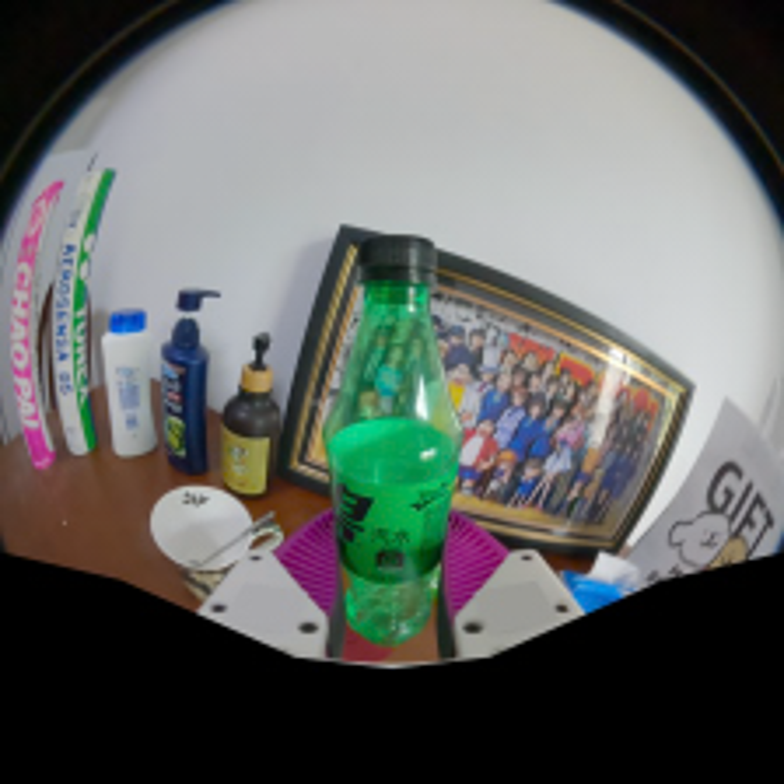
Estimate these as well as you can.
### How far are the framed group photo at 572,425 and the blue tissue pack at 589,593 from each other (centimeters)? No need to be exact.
23

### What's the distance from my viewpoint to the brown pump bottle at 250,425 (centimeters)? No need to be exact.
31

